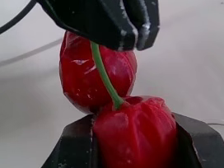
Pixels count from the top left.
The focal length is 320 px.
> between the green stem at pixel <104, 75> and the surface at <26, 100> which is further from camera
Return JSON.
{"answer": "surface at <26, 100>"}
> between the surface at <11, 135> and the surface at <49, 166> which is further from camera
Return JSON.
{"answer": "surface at <11, 135>"}
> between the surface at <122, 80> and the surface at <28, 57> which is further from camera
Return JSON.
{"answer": "surface at <28, 57>"}
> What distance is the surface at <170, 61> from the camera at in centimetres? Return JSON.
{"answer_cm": 29.0}
